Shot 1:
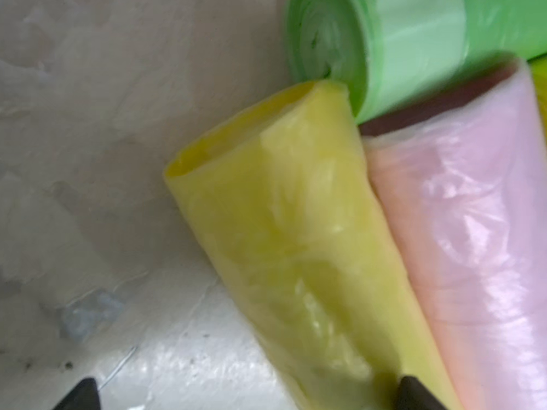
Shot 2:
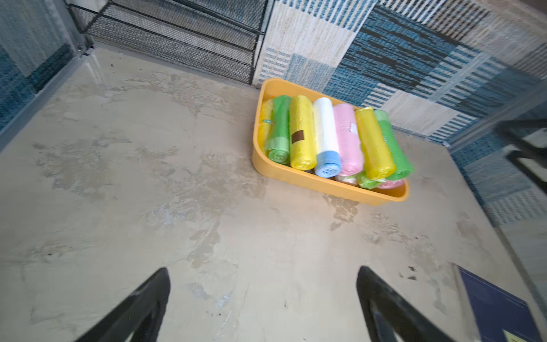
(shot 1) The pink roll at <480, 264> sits 6.8 cm from the gripper's fingertips.
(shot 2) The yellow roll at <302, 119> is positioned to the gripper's right.
